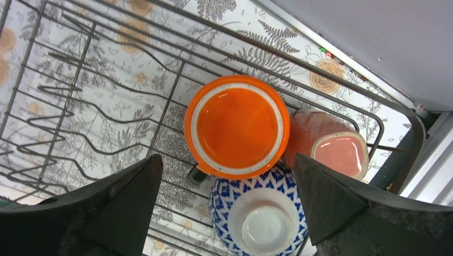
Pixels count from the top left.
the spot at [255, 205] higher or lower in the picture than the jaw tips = lower
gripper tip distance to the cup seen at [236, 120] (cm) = 4.0
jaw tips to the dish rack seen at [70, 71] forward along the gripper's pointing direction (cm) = 15.6
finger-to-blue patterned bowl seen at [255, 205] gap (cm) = 8.7
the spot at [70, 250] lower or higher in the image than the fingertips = lower
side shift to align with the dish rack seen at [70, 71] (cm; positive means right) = -19.6
